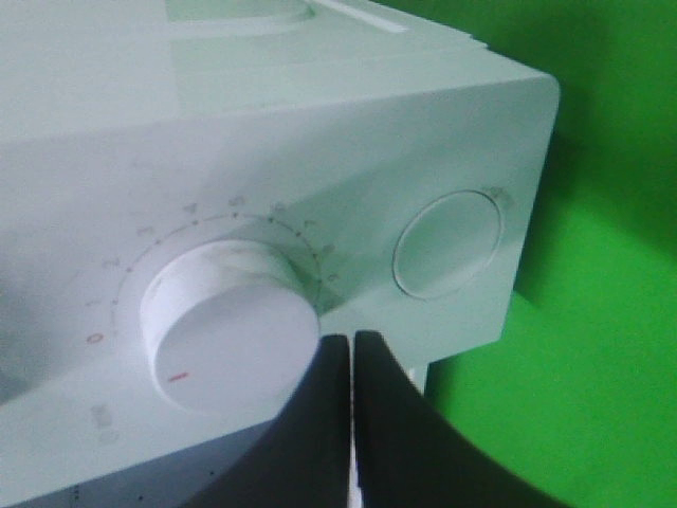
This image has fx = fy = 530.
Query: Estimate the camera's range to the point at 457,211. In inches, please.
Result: The camera is 5.4in from the point at 457,211.
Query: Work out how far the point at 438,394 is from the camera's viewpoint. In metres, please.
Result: Roughly 0.256m from the viewpoint.
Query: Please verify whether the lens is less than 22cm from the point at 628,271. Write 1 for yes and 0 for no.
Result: 1
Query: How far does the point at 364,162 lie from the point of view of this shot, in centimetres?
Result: Its depth is about 11.9cm.
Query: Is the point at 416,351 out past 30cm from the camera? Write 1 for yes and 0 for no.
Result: 0
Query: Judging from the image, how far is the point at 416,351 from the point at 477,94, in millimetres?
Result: My estimate is 80mm.
